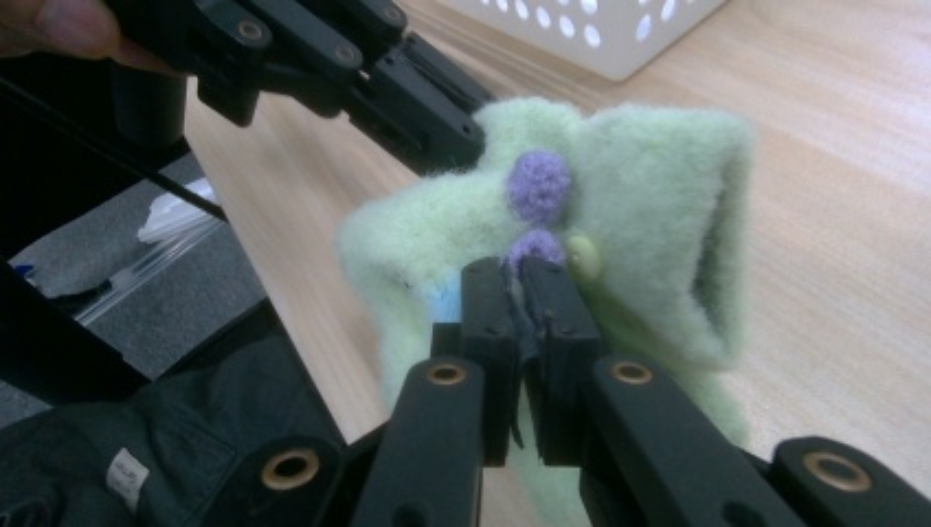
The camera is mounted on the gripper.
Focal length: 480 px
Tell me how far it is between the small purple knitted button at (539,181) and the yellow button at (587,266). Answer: 0.8 inches
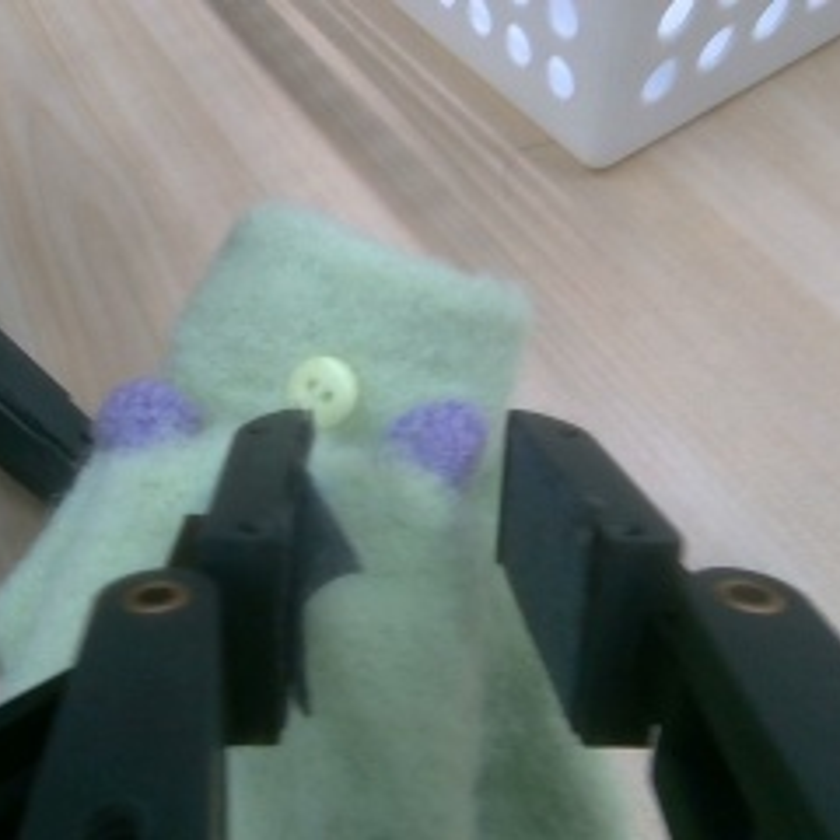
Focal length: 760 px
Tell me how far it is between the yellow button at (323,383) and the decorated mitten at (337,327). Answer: 0.3 inches
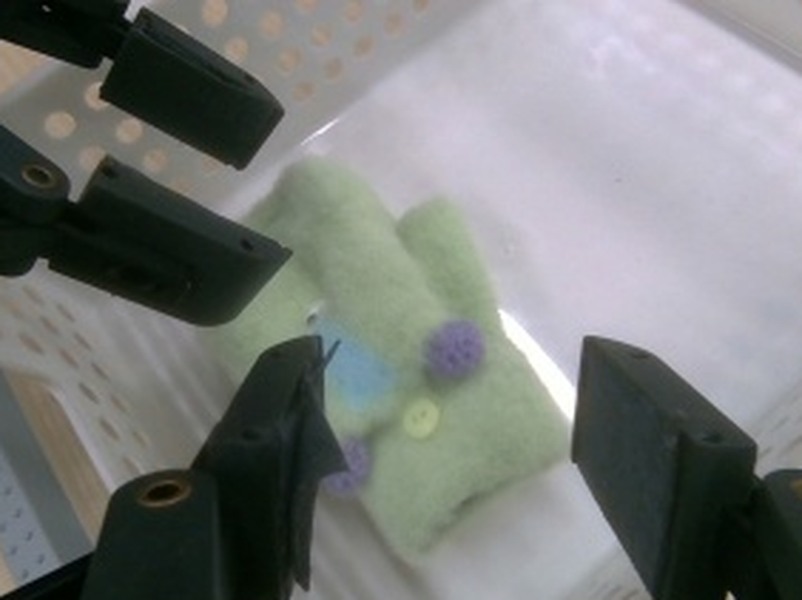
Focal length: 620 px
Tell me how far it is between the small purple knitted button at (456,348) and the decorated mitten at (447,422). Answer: 0.8 inches
